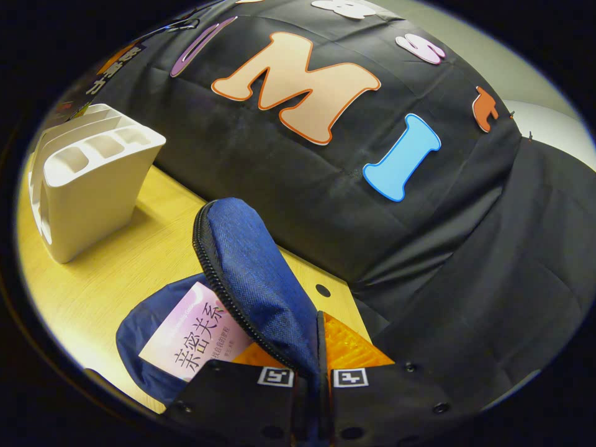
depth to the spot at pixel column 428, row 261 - 0.61 meters.
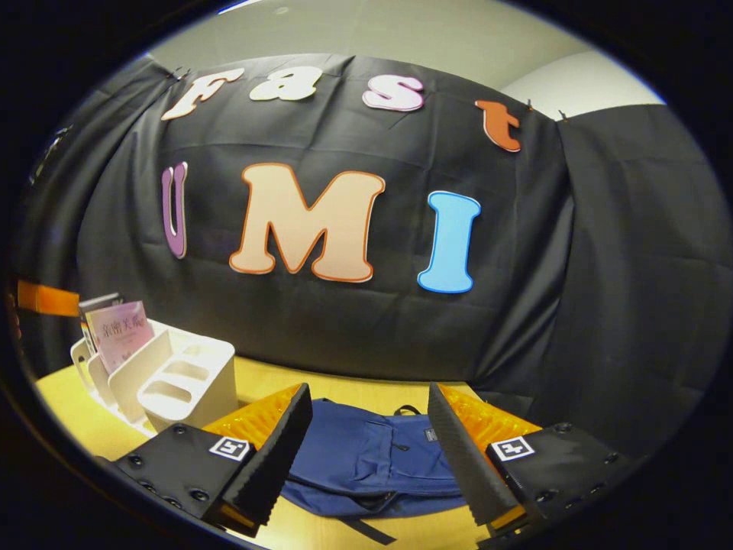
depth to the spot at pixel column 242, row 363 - 0.59 meters.
